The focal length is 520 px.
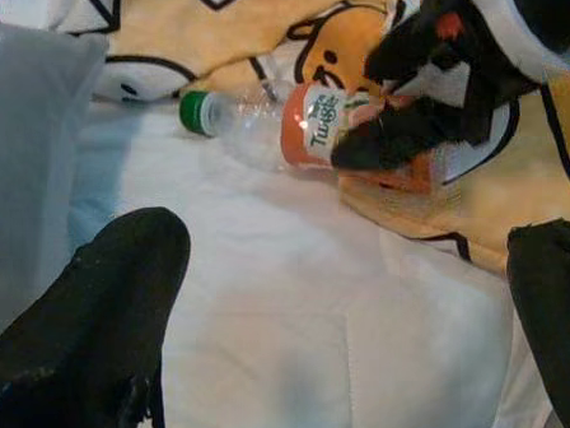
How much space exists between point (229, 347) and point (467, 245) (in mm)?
148

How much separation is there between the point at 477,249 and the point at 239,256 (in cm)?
14.0

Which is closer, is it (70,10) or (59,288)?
(59,288)

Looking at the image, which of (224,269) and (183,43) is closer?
(224,269)

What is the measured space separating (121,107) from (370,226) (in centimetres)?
20.7

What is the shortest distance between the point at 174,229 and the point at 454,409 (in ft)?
0.819

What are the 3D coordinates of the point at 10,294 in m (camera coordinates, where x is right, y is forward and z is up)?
(-0.105, 0.203, -0.031)

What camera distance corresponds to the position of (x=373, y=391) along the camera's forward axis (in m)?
0.278

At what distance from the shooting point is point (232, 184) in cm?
34.7

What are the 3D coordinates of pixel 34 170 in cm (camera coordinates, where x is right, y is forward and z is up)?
(-11.8, 25.0, 2.1)

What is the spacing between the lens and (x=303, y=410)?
26.9 centimetres

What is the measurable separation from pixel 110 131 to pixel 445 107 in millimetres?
246

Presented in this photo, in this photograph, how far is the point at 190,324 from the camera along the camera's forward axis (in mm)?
291

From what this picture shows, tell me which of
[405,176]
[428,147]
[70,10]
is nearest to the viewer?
[428,147]

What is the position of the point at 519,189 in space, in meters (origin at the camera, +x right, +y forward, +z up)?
(0.138, 0.301, 0.014)

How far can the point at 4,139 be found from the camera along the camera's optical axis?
238 millimetres

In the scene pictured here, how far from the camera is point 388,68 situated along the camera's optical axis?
0.999 feet

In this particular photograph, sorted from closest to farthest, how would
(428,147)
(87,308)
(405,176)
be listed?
(87,308), (428,147), (405,176)

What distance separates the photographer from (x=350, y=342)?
0.288 meters

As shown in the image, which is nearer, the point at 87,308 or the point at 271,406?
the point at 87,308

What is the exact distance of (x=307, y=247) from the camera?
12.48 inches

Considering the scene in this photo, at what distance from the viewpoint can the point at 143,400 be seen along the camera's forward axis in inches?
3.31
